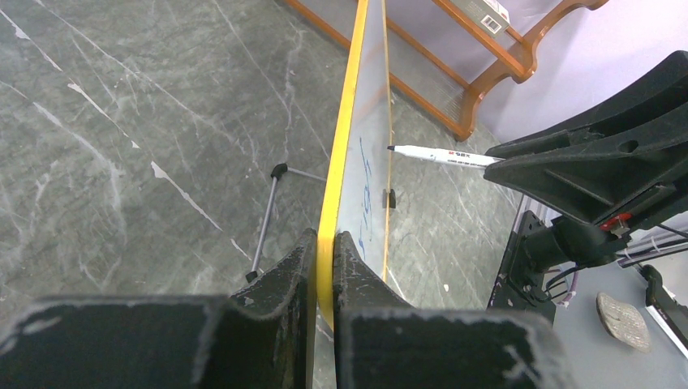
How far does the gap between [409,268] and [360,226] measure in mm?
285

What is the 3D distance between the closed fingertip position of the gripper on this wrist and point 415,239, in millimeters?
370

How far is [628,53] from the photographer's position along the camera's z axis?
2.040ft

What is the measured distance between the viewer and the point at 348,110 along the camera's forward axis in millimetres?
172

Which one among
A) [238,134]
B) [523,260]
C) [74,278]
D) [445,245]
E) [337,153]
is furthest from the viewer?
[523,260]

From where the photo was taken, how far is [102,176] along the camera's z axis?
327 mm

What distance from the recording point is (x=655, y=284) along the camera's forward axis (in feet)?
2.535

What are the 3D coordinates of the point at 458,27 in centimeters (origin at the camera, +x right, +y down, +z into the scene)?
(22.6, -33.0, 67.8)

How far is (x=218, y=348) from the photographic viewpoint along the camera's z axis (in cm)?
3.4

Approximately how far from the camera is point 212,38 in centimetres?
47.7

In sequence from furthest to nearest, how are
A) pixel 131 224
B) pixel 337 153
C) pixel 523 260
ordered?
pixel 523 260
pixel 131 224
pixel 337 153

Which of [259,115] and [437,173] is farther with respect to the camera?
[437,173]

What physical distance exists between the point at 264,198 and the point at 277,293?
1.099ft

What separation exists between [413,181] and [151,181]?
0.366 m

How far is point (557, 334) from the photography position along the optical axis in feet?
1.842

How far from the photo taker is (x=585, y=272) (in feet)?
2.273

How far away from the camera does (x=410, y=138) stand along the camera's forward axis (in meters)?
0.602

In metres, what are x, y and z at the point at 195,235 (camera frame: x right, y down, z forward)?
(-0.146, 0.038, 0.347)

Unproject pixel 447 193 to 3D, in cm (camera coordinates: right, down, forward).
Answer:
(17.5, -0.6, 58.7)

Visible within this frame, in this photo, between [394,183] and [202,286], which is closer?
[202,286]

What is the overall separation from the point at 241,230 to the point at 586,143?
1.024ft

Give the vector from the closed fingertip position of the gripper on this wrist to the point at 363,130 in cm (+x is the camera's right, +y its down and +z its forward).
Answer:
(1.8, -5.8, 6.2)

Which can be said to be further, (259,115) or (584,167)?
(259,115)

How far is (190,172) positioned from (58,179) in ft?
0.366

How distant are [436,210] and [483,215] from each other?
0.388 ft

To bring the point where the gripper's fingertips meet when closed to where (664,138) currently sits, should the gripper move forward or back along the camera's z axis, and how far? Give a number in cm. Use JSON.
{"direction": "forward", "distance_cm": 3.7}

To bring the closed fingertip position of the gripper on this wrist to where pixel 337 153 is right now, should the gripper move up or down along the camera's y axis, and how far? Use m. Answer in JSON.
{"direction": "up", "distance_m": 0.037}
